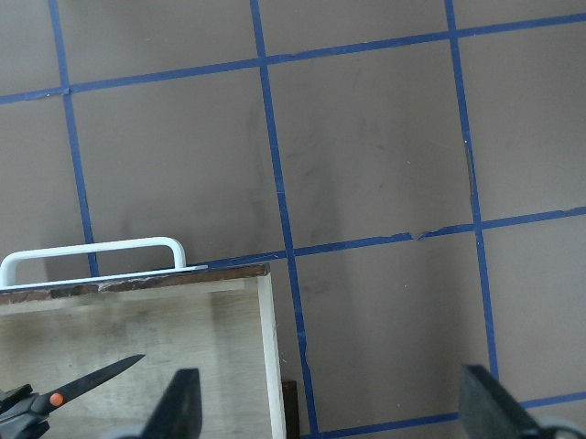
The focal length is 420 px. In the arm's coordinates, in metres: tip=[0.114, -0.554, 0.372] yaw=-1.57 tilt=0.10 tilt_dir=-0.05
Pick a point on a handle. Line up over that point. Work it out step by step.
Handle: pixel (13, 260)
Going straight down, the gripper lands at: (304, 267)
Gap right in the image ~ -0.271 m
Gap up in the image ~ 0.027 m
Image right, in the arm's axes = (cos(yaw), sin(yaw)) = (cos(-1.57), sin(-1.57)) = (0.001, -1.000)
Image up, in the arm's axes = (-sin(yaw), cos(yaw)) = (1.000, 0.001)
Move = gap right * image right + gap up * image up = -0.271 * (0.001, -1.000) + 0.027 * (1.000, 0.001) = (0.027, 0.271) m
Goal = tip + move = (0.114, -0.554) + (0.027, 0.271) = (0.141, -0.283) m
Distance to move = sqrt(0.027**2 + 0.271**2) = 0.272 m
Lined up before the move (within 0.02 m)? 0.272 >= 0.02, so no
